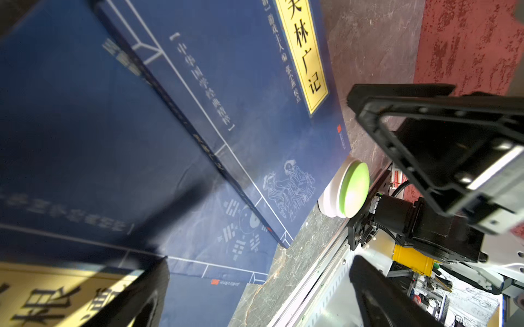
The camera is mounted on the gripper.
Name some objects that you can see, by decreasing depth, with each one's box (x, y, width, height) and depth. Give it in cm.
blue book: [96, 0, 254, 248]; 11.1 cm
blue book: [0, 0, 278, 283]; 7.5 cm

